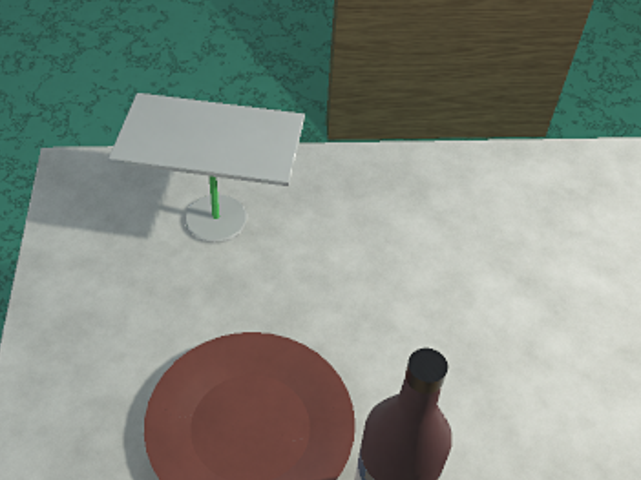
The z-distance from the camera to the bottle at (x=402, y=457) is 26.2 in.
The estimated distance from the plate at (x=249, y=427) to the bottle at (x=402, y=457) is 10.7 in.
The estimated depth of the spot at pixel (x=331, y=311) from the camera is 39.5 in.
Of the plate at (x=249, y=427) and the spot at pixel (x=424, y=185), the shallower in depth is the plate at (x=249, y=427).
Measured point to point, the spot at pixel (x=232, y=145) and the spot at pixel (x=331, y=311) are 9.3 in apart.
